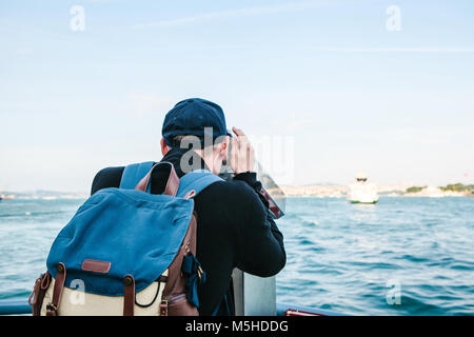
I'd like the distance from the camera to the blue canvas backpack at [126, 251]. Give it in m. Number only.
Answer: 1.46
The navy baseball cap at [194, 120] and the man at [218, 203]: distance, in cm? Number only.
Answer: 29
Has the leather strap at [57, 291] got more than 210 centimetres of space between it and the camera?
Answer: No.
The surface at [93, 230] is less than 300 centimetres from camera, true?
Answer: Yes.
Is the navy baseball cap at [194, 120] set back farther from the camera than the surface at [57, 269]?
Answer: Yes.
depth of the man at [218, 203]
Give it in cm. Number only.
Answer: 159
